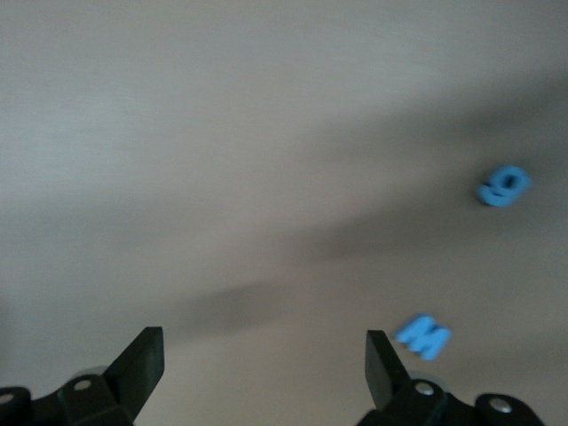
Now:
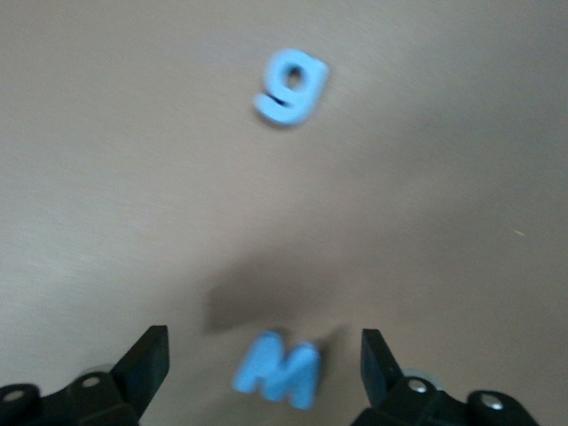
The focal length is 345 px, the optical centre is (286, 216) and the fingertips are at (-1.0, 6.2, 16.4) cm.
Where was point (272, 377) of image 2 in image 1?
[419, 338]
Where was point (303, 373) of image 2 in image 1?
[436, 340]
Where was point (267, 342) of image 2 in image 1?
[424, 319]
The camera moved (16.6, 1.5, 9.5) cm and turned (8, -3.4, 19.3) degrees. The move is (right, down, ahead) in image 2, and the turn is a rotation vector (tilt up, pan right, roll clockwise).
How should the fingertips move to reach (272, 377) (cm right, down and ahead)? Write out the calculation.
Match in image 1: (419, 338)
Lens distortion: small
Corrected for the turn = (419, 338) rotated by (-8, 3.4, -19.3) degrees = (495, 339)
Shift in x = 495 - 272 = 223 px
Pixels from centre = 495 - 286 = 209 px
Depth = (focal length * move right - pixels from centre * move ahead) / shift = (345 * 16.6 - 209 * 9.5) / 223 = (5727 - 1985.5) / 223 = 3741.5 / 223 = 16.8 cm
Right of the camera = (x - centre x) * depth / focal length = (272 - 286) * 16.8 / 345 = -0.7 cm
Down from the camera = (y - centre y) * depth / focal length = (377 - 216) * 16.8 / 345 = 7.8 cm
From the fingertips = (right, down, depth) - fingertips = (-0.7, 7.8, 16.8) - (-1.0, 6.2, 16.4) = (0.3, 1.6, 0.4) cm
Between the fingers? maybe
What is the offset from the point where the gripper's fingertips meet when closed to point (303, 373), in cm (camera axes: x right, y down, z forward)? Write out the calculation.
Match in image 1: (436, 340)
Lens distortion: small
Corrected for the turn = (436, 340) rotated by (-8, 3.4, -19.3) degrees = (514, 335)
Shift in x = 514 - 303 = 211 px
Pixels from centre = 514 - 286 = 228 px
Depth = (focal length * move right - pixels from centre * move ahead) / shift = (345 * 16.6 - 228 * 9.5) / 211 = (5727 - 2166) / 211 = 3561 / 211 = 16.9 cm
Right of the camera = (x - centre x) * depth / focal length = (303 - 286) * 16.9 / 345 = 0.8 cm
Down from the camera = (y - centre y) * depth / focal length = (373 - 216) * 16.9 / 345 = 7.7 cm
From the fingertips = (right, down, depth) - fingertips = (0.8, 7.7, 16.9) - (-1.0, 6.2, 16.4) = (1.8, 1.5, 0.5) cm
Between the fingers? maybe
